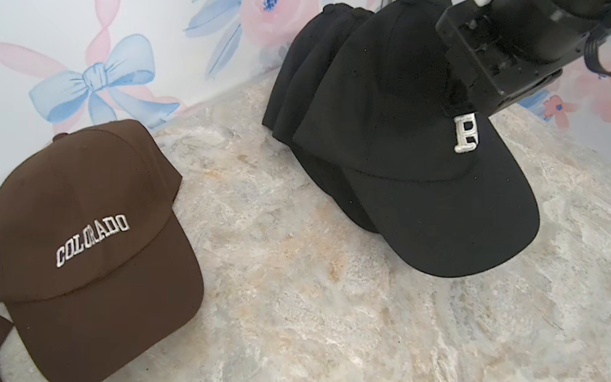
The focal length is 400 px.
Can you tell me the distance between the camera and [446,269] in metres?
0.362

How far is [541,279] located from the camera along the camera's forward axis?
41.9 cm

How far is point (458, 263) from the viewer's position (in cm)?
36.4

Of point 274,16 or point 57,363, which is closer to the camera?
point 57,363

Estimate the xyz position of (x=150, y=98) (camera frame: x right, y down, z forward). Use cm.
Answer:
(-20.4, -11.4, 52.4)

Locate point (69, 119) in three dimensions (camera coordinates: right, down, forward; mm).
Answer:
(-279, -79, 468)

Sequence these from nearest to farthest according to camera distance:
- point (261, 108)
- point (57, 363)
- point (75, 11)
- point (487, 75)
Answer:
point (487, 75) → point (57, 363) → point (75, 11) → point (261, 108)

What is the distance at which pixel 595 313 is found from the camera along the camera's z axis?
39.9 centimetres

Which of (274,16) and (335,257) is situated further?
(274,16)

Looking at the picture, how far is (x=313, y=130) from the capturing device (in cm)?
38.9

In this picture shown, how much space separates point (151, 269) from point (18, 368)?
0.132 meters

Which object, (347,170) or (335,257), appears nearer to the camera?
(347,170)

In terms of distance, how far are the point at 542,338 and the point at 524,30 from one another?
27.4cm

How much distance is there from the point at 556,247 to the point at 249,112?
394 mm

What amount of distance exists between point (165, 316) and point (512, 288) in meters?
0.334

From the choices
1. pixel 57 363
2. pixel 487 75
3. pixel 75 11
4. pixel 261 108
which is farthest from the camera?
pixel 261 108

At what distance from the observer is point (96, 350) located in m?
0.326

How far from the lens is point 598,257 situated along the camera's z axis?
1.436 feet

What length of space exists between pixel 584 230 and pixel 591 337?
12.1 centimetres

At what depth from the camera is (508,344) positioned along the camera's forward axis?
0.377m

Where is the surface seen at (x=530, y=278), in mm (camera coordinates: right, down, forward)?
(229, 84, 418)

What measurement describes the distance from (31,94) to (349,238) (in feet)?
1.217

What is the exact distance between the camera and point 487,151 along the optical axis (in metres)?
0.394
